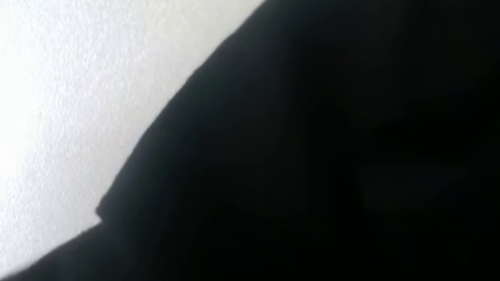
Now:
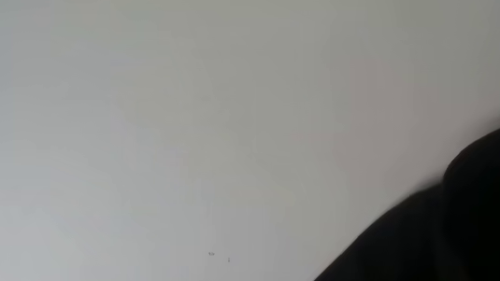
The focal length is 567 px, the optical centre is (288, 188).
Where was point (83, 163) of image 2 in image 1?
out of view
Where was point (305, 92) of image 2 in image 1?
out of view
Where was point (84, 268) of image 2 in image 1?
out of view
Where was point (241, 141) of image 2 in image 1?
out of view
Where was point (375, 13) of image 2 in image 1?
out of view
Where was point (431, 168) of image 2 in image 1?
out of view
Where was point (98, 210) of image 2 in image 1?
out of view
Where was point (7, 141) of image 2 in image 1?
out of view
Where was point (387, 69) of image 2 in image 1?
out of view
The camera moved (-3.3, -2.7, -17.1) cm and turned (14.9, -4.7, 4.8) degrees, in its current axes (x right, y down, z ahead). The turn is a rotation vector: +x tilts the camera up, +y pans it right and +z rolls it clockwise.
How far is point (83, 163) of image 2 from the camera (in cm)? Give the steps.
Match in image 1: out of view, so can't triangulate
Depth by eye ≈ 26.7 cm
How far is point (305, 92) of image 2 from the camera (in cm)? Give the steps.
Match in image 1: out of view, so can't triangulate
Depth by eye ≈ 26.3 cm
